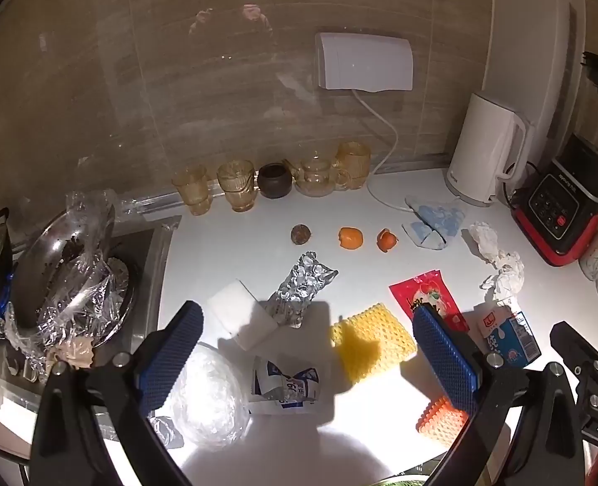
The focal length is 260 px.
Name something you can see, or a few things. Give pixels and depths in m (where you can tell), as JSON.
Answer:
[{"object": "clear plastic wad", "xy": [212, 399]}, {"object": "white block", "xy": [241, 313], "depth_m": 0.346}, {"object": "torn white-and-blue wrapper", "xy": [285, 386], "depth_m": 0.254}, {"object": "silver foil wrapper", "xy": [301, 288], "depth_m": 0.389}]

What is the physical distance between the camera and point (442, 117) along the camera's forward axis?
52.8 cm

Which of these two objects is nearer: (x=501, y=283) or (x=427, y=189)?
(x=501, y=283)

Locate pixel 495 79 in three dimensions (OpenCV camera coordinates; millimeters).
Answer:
(504, -420, 409)

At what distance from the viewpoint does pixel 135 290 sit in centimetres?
38.8

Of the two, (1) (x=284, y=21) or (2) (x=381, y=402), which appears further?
(1) (x=284, y=21)

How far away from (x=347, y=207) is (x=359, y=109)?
0.220m

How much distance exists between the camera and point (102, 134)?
0.391m

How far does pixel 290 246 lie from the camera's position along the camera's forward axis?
0.453 m

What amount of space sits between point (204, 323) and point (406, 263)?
0.343m

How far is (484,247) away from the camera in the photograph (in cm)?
37.3

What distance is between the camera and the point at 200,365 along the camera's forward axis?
0.296 meters

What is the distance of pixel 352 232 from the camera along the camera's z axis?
1.450 feet

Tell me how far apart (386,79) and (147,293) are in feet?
1.938

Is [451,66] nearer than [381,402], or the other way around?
[381,402]

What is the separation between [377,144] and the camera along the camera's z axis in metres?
0.563

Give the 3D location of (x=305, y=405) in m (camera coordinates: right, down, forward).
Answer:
(0.006, 0.193, 0.260)

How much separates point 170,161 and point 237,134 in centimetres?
16.1
